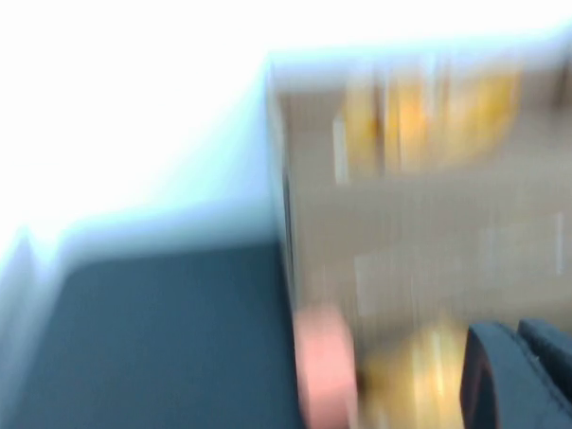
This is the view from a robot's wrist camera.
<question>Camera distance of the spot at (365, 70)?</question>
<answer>58.2 cm.</answer>
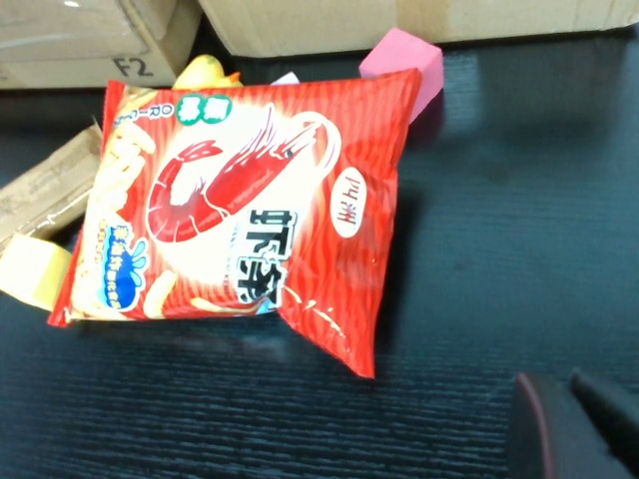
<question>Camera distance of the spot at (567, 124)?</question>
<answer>36.4 cm.</answer>
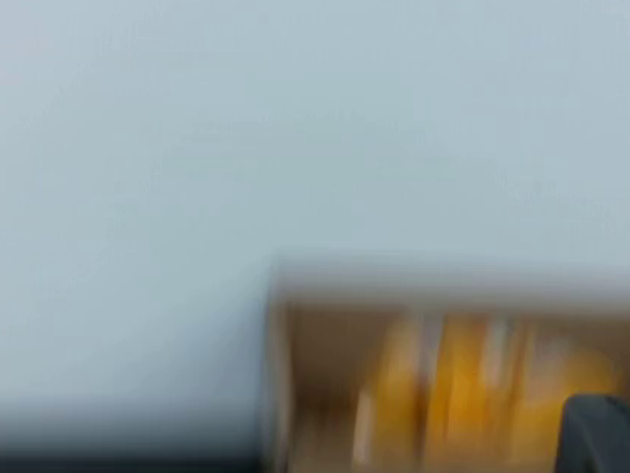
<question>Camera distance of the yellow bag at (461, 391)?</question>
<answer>52.2 cm.</answer>
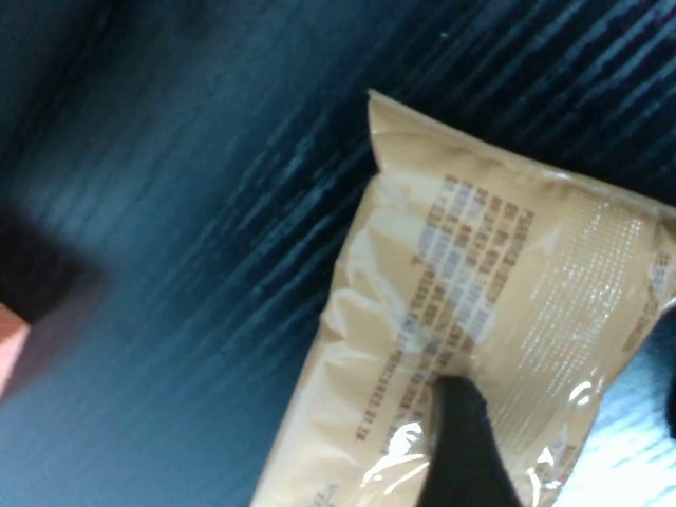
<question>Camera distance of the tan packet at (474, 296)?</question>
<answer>11.1 cm.</answer>
